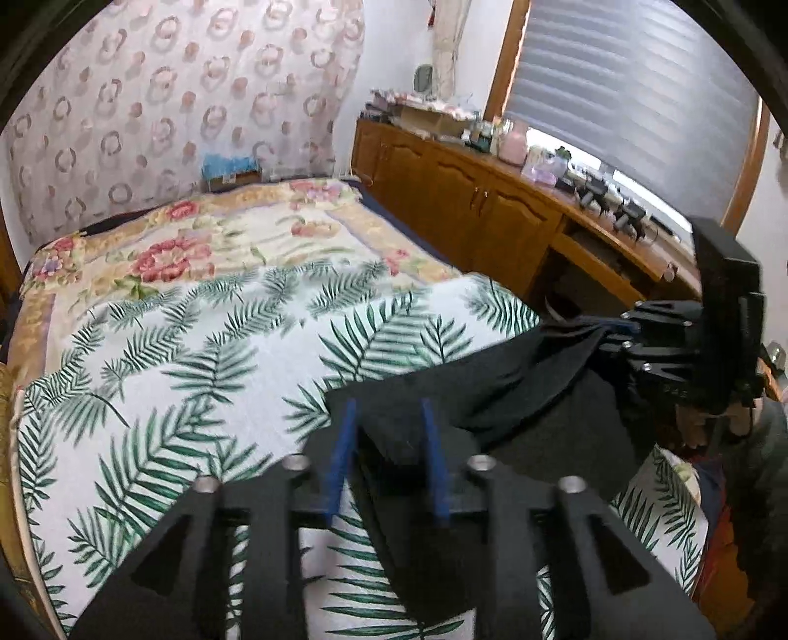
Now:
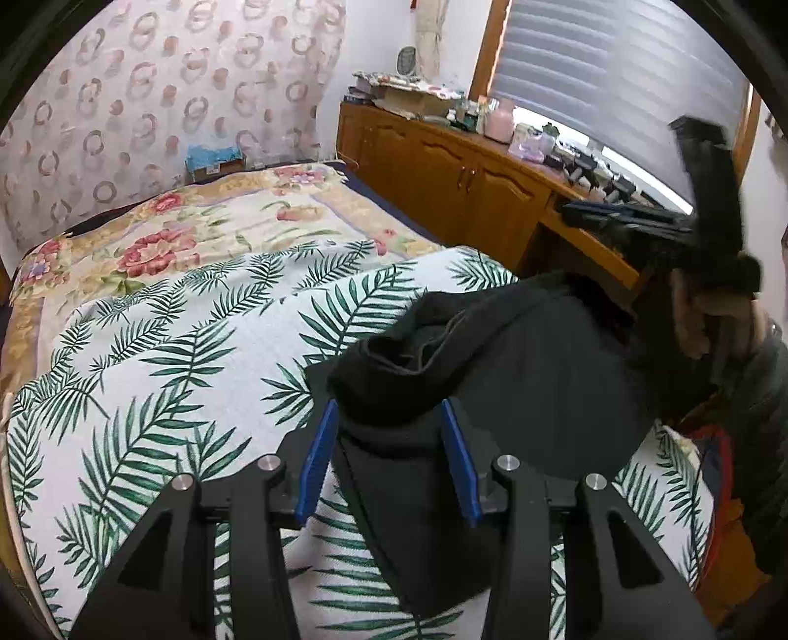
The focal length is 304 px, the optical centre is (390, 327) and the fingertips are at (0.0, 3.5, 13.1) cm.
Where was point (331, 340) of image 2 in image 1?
[349, 364]
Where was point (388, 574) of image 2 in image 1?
[397, 584]
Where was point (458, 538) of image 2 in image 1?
[462, 553]
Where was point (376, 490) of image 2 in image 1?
[389, 506]
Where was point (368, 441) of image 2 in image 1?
[384, 460]
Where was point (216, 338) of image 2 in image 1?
[238, 357]
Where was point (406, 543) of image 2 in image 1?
[415, 555]
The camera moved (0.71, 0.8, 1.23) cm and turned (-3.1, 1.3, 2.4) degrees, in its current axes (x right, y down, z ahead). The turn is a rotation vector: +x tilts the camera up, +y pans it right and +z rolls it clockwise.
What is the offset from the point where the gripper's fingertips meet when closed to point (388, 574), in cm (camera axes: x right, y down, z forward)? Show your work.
Same point in image 1: (397, 584)
Lens distortion: too large to triangulate
Depth by eye ~ 11.3 cm
Right of the camera ~ -0.1 cm
Down from the camera ~ 12.3 cm
From the fingertips = (right, down, depth) - fingertips = (-0.1, 12.3, 11.3) - (0.0, 3.5, 13.1) = (-0.1, 8.8, -1.8) cm
Would the fingertips close on that exact spot? no
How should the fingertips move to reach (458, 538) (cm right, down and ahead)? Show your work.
Same point in image 1: (462, 553)
Lens distortion: too large to triangulate
Depth by eye ~ 11.2 cm
Right of the camera ~ 3.1 cm
Down from the camera ~ 9.7 cm
From the fingertips = (right, down, depth) - fingertips = (3.1, 9.7, 11.2) - (0.0, 3.5, 13.1) = (3.1, 6.2, -1.9) cm
Would the fingertips close on that exact spot? no
